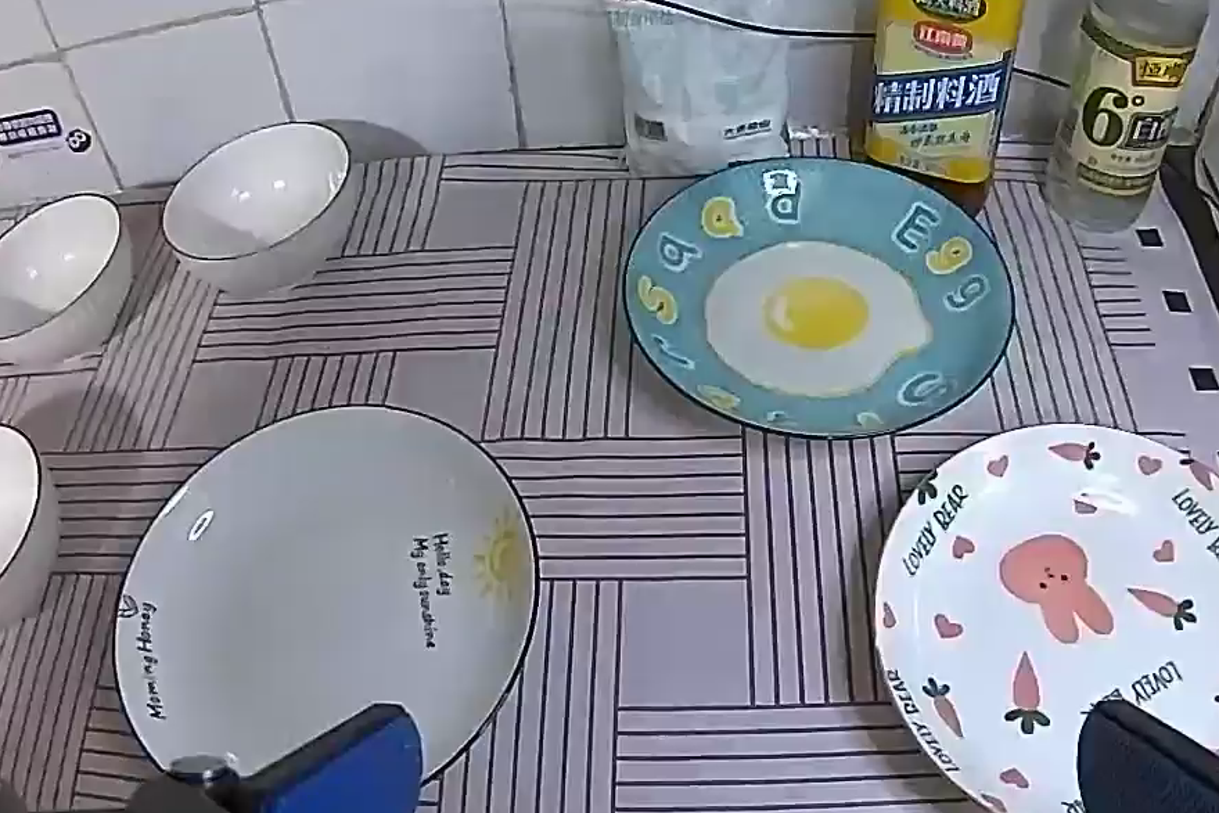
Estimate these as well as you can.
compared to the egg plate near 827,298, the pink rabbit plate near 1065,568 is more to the right in this shot.
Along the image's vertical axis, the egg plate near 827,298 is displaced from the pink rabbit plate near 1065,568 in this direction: up.
